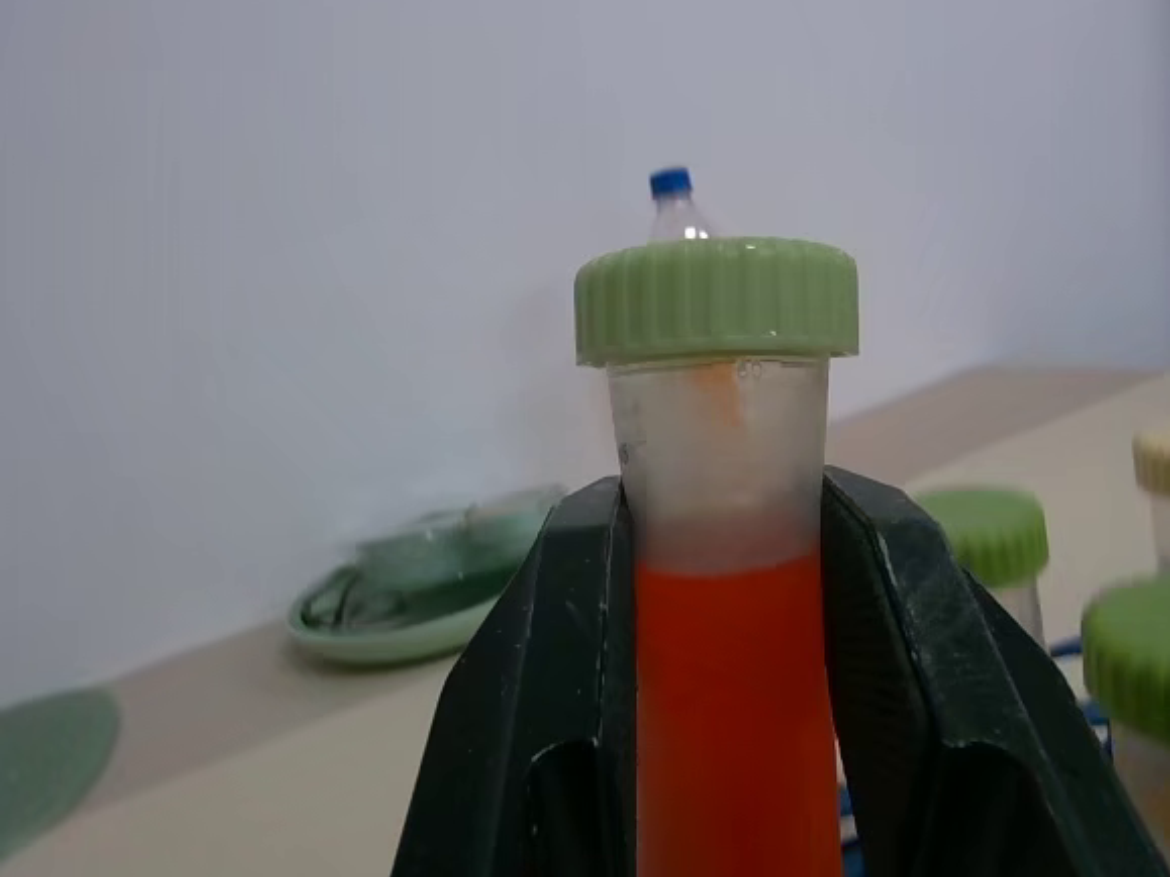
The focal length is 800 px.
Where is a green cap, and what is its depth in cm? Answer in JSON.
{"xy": [720, 296], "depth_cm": 8.0}
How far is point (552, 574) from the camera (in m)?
0.07
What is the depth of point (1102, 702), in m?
0.12
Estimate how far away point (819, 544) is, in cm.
9.0
